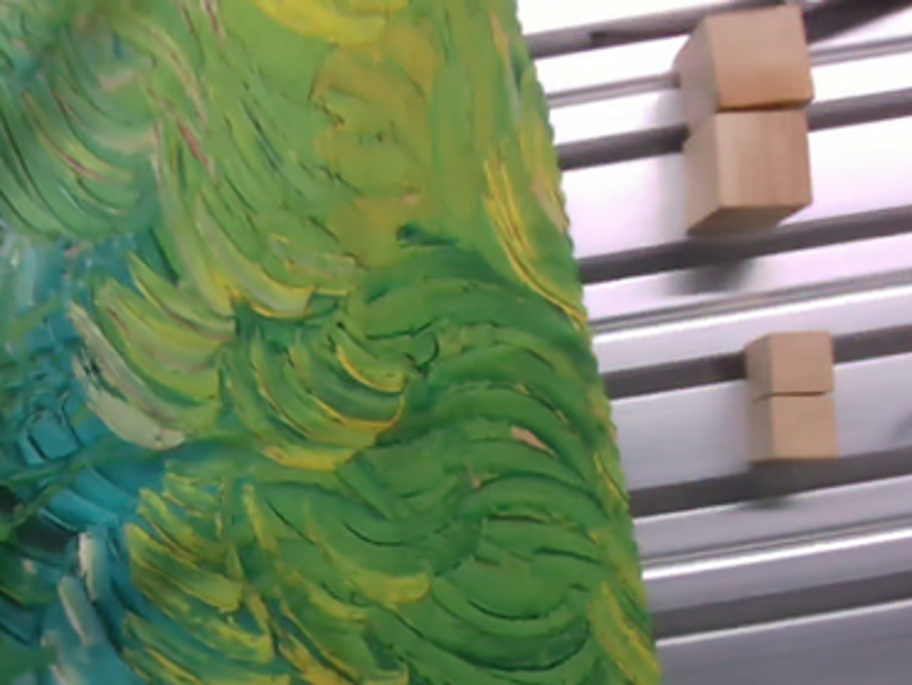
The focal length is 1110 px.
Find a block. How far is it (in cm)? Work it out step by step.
Location: (743, 158)
Edges: (683, 176), (808, 166)
Apparent span = sqrt((808 - 683)**2 + (176 - 166)**2) = 125 px
Actual span ~ 3.9 cm
Distance = focal length * actual span / apparent span = 1110 * 3.9 / 125 = 34.6 cm
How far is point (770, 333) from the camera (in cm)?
35.4
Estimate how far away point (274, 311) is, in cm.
37.1
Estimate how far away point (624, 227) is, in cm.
37.6
